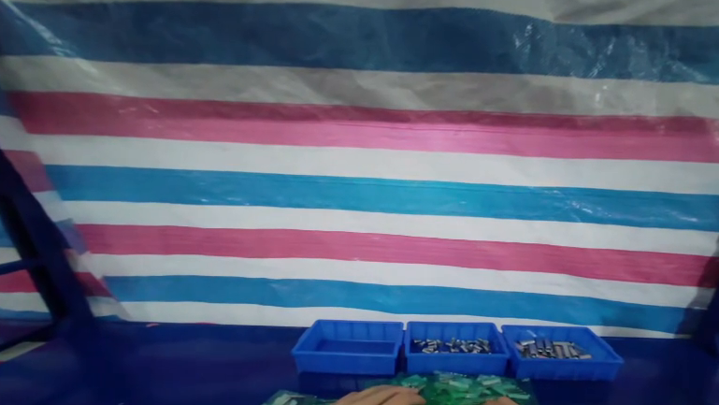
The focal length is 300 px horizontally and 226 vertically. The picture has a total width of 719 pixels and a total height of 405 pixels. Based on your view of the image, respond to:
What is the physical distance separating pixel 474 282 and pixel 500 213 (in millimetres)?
175

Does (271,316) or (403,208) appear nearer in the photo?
(403,208)

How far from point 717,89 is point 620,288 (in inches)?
15.95

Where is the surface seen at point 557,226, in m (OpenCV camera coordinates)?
(0.334, 0.051, 0.453)

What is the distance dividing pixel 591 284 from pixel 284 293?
0.578 metres

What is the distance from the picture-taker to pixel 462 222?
1.626 ft

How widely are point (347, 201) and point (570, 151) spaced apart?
1.189ft

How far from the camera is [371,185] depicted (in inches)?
20.22

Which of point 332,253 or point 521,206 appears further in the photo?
point 332,253

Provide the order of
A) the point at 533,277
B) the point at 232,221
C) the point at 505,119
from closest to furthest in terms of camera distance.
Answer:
the point at 505,119, the point at 533,277, the point at 232,221

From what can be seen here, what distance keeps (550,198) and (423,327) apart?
1.151ft

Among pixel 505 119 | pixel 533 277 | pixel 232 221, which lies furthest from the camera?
pixel 232 221

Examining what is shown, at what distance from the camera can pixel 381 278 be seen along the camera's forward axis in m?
0.537

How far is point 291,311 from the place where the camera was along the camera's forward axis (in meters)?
0.595

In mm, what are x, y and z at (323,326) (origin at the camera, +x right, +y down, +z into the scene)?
(-61, 273, 479)

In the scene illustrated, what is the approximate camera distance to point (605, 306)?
0.446 m

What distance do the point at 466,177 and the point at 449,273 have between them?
23.0cm

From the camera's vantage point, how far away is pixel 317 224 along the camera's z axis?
1.795 feet

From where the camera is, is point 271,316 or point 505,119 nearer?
point 505,119

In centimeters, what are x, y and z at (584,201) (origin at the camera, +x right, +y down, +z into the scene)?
(36.4, -0.7, 43.4)

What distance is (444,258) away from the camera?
0.519m

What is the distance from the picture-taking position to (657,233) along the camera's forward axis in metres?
0.401

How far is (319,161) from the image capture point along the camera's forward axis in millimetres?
523
